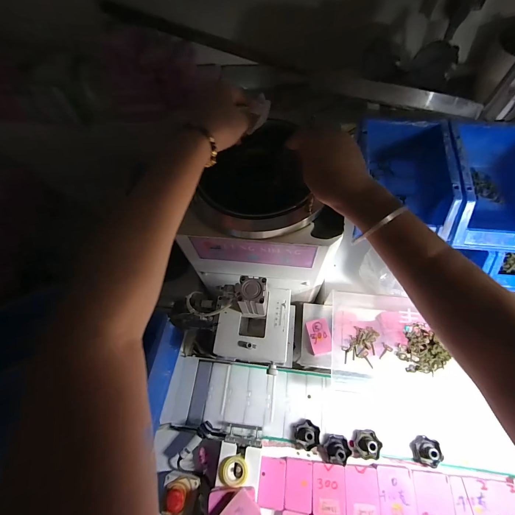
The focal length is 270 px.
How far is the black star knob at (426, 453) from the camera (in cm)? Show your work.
Endpoints: (411, 451), (441, 451)
True size ≈ 5.2 cm
Size in the image = 441 − 411 = 30 px
Distance from the camera = focal length × true size / size in the image = 270 × 5.2 / 30 = 46.8 cm
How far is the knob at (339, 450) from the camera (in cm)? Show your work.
Endpoints: (337, 434), (337, 464)
True size ≈ 5.2 cm
Size in the image = 464 − 434 = 30 px
Distance from the camera = focal length × true size / size in the image = 270 × 5.2 / 30 = 46.8 cm
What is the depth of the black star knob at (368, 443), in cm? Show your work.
Endpoints: (352, 445), (382, 445)
True size ≈ 5.3 cm
Size in the image = 382 − 352 = 30 px
Distance from the camera = focal length × true size / size in the image = 270 × 5.3 / 30 = 47.7 cm
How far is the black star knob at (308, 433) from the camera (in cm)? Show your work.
Endpoints: (306, 419), (306, 451)
True size ≈ 5.8 cm
Size in the image = 451 − 419 = 32 px
Distance from the camera = focal length × true size / size in the image = 270 × 5.8 / 32 = 48.9 cm
